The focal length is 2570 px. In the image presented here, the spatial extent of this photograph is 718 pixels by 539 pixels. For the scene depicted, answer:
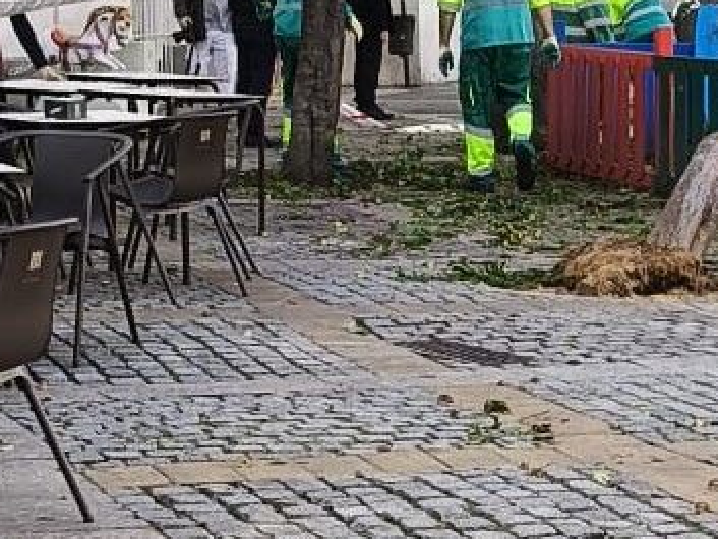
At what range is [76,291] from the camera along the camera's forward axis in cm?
951

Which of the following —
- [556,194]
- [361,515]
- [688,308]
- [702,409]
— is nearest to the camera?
[361,515]

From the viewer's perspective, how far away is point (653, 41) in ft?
53.2

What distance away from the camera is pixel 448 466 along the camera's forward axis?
7.79 metres

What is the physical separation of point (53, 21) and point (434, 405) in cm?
1283

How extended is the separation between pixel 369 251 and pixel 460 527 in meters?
6.37

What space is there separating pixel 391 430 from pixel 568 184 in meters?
8.46

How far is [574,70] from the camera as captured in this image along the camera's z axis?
16.9m

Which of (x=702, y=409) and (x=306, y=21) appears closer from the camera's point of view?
(x=702, y=409)

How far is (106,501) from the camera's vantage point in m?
7.24

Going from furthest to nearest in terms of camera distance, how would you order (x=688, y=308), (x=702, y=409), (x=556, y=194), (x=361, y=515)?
(x=556, y=194), (x=688, y=308), (x=702, y=409), (x=361, y=515)

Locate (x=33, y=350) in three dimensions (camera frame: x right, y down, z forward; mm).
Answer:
(-873, 219, 7017)

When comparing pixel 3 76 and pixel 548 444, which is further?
pixel 3 76

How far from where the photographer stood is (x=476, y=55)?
625 inches

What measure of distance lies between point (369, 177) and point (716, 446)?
29.1ft

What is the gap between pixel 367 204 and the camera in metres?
15.6

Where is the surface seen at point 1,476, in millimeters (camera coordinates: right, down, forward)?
(-1028, 598, 7530)

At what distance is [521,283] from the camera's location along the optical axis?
12.0m

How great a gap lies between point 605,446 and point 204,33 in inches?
483

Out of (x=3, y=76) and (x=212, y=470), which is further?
(x=3, y=76)

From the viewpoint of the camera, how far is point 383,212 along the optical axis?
15117 mm

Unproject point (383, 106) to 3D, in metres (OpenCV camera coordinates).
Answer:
(0.24, -1.58, 24.93)

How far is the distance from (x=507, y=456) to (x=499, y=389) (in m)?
1.22
